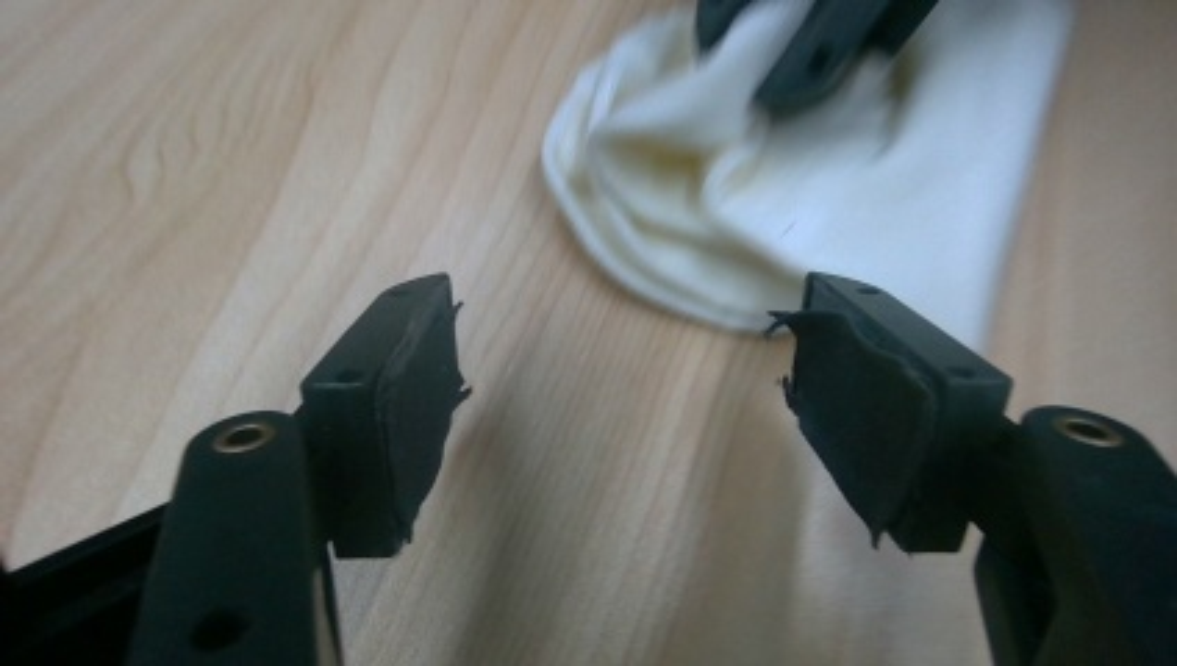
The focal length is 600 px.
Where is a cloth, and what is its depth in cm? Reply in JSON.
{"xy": [720, 201], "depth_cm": 10.3}
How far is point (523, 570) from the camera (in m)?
0.099
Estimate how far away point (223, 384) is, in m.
0.114
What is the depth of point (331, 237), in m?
0.130
